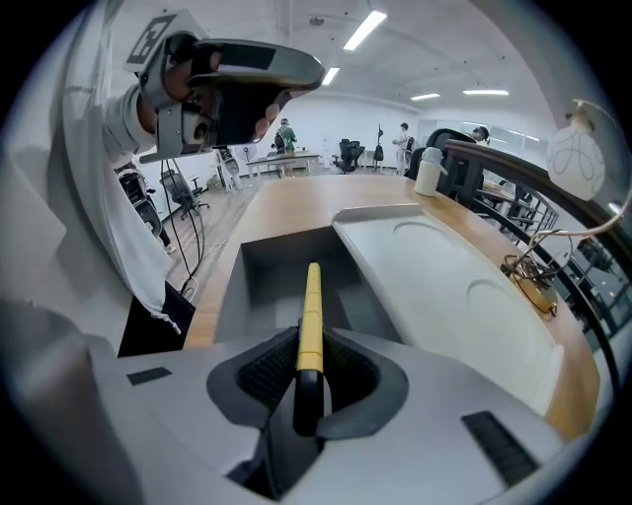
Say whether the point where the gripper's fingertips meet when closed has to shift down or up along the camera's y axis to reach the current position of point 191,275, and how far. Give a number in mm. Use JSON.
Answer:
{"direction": "down", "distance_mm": 157}

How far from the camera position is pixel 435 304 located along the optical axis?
85 millimetres

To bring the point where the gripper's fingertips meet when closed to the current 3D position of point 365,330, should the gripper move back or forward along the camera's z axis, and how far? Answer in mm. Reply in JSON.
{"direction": "forward", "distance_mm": 29}

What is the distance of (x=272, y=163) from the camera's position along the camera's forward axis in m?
2.137

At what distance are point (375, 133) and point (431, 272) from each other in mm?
5870

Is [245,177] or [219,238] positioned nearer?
[219,238]

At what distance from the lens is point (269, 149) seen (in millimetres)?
4410

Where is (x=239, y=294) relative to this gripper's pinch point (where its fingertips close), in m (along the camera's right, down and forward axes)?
(-0.071, -0.011, 0.038)

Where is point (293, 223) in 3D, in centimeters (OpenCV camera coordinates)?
(-4.5, -7.0, 32.8)

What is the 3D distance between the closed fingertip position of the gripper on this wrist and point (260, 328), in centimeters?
6.5

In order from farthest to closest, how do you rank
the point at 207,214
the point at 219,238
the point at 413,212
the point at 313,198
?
the point at 207,214, the point at 219,238, the point at 313,198, the point at 413,212

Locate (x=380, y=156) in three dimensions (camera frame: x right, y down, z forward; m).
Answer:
(2.101, -3.104, 3.966)

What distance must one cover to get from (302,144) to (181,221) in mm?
4272

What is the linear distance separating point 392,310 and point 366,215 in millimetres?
119

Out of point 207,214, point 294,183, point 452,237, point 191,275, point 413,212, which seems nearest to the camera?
point 452,237

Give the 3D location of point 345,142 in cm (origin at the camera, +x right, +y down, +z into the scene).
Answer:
(100.3, -361.3, 407.9)

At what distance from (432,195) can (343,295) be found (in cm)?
60.3

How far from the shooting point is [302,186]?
1.836 feet

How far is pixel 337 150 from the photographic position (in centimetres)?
440.5

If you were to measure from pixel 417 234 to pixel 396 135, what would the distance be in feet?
19.227

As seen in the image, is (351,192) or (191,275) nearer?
(351,192)

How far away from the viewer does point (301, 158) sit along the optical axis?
7.109ft

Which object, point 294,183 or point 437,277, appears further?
point 294,183

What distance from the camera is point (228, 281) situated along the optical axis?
0.427 feet

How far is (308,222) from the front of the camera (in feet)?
1.074

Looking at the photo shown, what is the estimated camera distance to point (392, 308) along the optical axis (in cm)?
8.9

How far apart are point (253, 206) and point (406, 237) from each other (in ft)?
1.375
